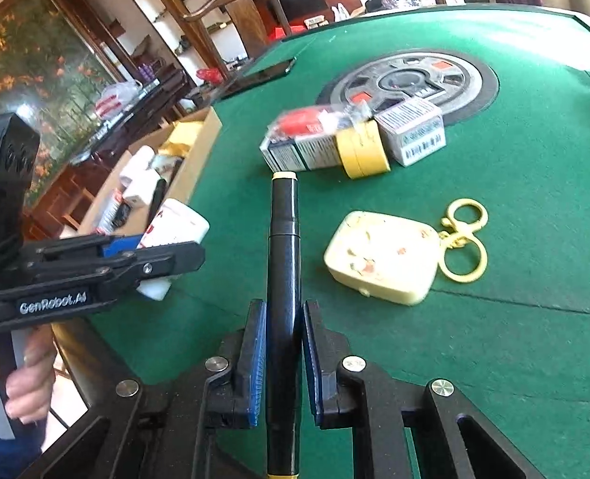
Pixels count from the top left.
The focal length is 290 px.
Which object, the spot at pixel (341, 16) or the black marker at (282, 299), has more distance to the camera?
The spot at pixel (341, 16)
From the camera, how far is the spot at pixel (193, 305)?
22.5 cm
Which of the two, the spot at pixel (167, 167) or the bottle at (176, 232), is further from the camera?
The spot at pixel (167, 167)
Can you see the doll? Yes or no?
No
